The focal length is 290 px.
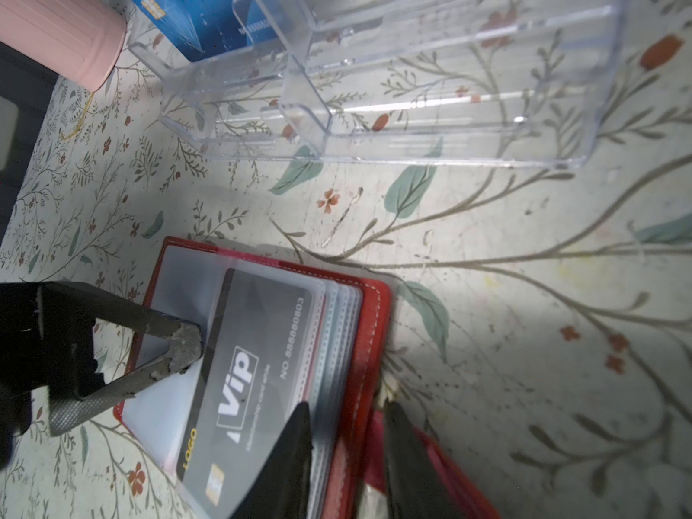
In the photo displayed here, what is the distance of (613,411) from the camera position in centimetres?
7.1

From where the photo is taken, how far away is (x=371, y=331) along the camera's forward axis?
0.321 feet

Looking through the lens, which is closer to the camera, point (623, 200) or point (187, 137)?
point (623, 200)

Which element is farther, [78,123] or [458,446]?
[78,123]

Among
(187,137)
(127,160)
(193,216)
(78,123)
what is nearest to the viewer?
(193,216)

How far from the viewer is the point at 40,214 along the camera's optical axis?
1.175 ft

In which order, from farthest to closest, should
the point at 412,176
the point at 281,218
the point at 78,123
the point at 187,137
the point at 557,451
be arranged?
the point at 78,123 > the point at 187,137 > the point at 281,218 > the point at 412,176 > the point at 557,451

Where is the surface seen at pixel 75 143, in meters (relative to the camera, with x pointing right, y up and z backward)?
(-0.313, 0.125, -0.341)

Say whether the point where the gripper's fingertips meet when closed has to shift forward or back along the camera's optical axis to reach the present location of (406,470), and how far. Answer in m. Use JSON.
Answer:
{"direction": "back", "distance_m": 0.025}

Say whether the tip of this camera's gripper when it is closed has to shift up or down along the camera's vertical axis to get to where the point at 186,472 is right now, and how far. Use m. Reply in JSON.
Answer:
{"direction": "down", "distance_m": 0.033}

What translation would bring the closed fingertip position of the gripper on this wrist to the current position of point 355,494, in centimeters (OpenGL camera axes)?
(0.0, -2.3, -0.1)

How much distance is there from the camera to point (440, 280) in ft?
0.323

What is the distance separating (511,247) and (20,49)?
0.464 m

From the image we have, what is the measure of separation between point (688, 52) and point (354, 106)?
106 mm

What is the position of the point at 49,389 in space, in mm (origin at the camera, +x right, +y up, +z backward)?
(-119, -49, -120)

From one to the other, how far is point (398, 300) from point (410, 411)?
0.034 metres

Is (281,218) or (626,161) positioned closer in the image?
(626,161)

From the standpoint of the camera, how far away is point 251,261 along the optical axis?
0.137 metres

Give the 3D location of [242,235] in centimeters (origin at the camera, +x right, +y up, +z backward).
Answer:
(-5.5, 1.2, -15.6)

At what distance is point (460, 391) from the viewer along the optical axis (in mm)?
89

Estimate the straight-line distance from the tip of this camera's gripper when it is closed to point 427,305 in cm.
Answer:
4.3

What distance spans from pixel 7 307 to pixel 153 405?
2.72 inches

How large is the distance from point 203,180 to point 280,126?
0.219 ft

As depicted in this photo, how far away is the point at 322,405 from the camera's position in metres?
0.095

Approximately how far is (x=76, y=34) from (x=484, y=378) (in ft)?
1.462

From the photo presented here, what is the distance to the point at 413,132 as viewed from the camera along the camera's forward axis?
11.3 centimetres

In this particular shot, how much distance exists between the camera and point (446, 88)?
110 mm
